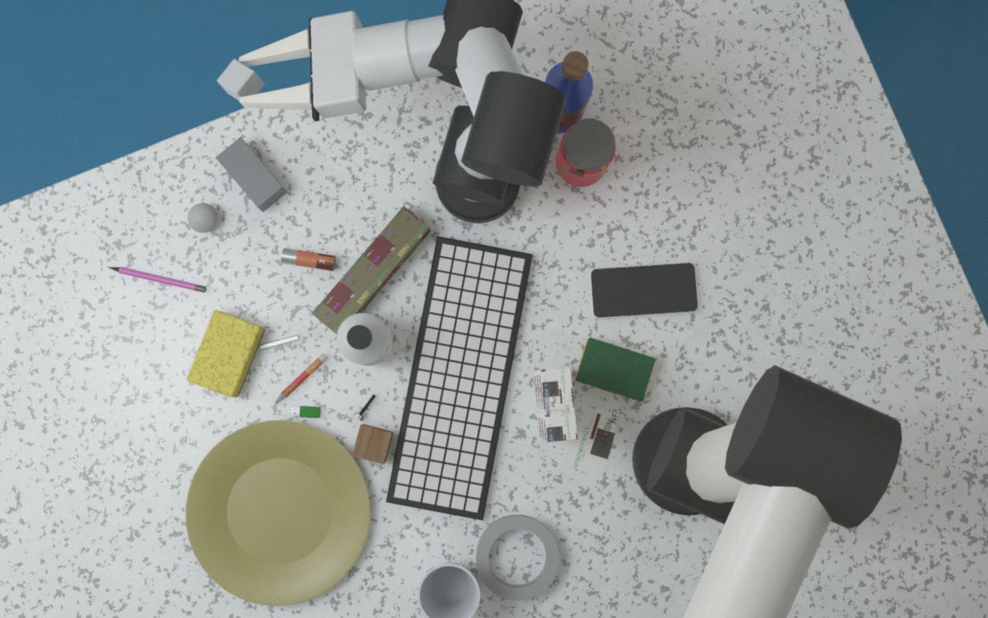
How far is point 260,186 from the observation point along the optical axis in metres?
1.532

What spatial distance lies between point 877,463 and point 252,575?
863 millimetres

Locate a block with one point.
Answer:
(373, 443)

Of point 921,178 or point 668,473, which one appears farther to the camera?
point 921,178

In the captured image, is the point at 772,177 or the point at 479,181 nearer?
the point at 479,181

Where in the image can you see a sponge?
(225, 354)

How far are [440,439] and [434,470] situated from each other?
1.62 inches

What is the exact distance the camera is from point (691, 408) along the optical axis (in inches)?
60.26

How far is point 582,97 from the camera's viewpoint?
1.434 meters

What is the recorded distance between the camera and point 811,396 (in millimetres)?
1005

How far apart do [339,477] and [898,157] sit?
2.845ft

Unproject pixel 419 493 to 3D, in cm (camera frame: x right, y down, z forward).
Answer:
(-9.8, 24.1, 153.1)

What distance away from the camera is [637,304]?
1.562 m

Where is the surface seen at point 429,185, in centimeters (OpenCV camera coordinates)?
(-8.7, -16.7, 157.7)

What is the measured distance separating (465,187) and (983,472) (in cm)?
80.2

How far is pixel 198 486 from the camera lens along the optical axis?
152.8cm

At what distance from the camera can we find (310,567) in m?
1.530

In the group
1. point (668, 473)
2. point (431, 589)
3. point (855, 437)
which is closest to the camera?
point (855, 437)

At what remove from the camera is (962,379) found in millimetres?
1572
